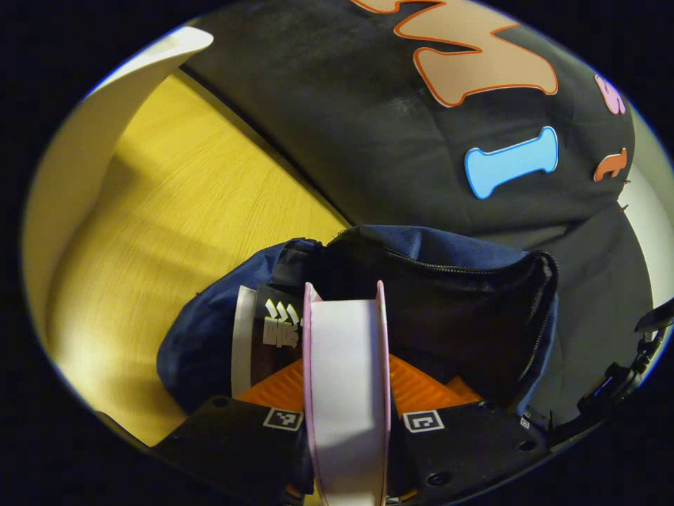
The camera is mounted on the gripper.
What's the distance from my viewpoint to the spot at pixel (314,384)? [centimetres] Round it.
Answer: Around 8 centimeters
Range to the spot at pixel (321,420)? [centimetres] Round it.
Answer: Around 7 centimeters
Check if the spot at pixel (366,107) is closer to camera than the spot at pixel (362,131). (yes/no)
Answer: Yes
is the spot at pixel (314,154) further away than 16 centimeters from cam
(yes/no)
Answer: Yes
Could you estimate how far the spot at pixel (403,380) is from the camera? [centimetres] Round it.
Answer: Around 9 centimeters
Tell me the distance from the viewpoint to the spot at pixel (370,348). [centimetres] Round it.
Answer: Around 8 centimeters
